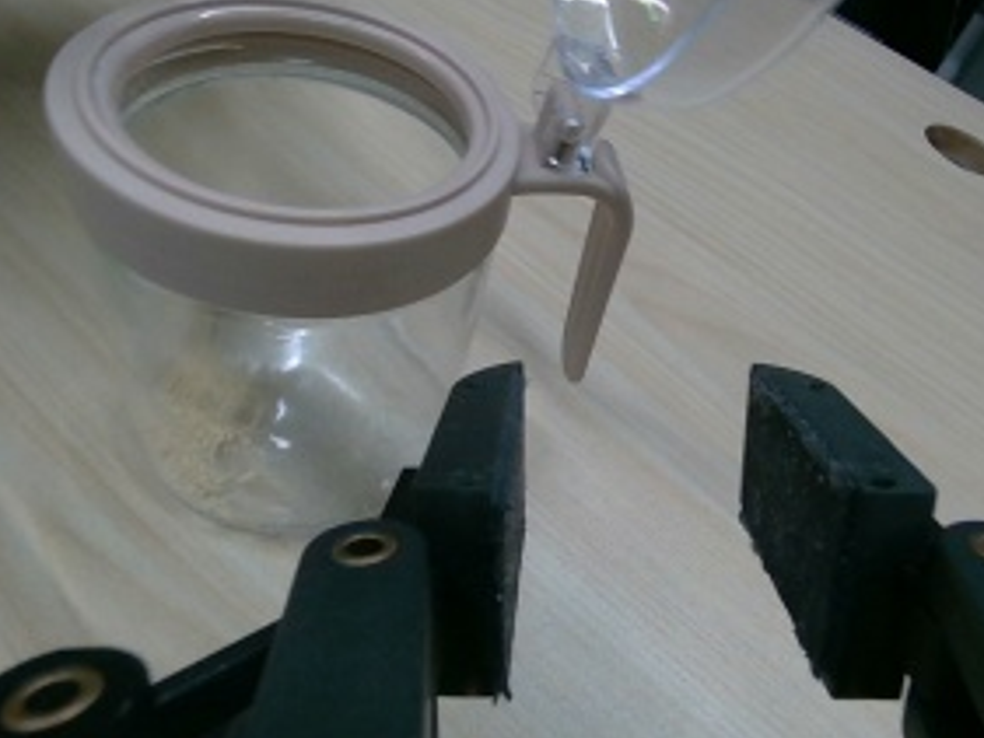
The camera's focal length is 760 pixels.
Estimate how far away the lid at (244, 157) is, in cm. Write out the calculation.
True size ≈ 7.2 cm
Opposite edges: (64, 157), (516, 157)
Size in the image = 516 - 64 = 452 px
Distance from the camera = focal length · true size / size in the image = 760 · 7.2 / 452 = 12.1 cm
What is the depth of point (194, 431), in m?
0.179
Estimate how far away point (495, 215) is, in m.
0.137
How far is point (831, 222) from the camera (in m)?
0.340
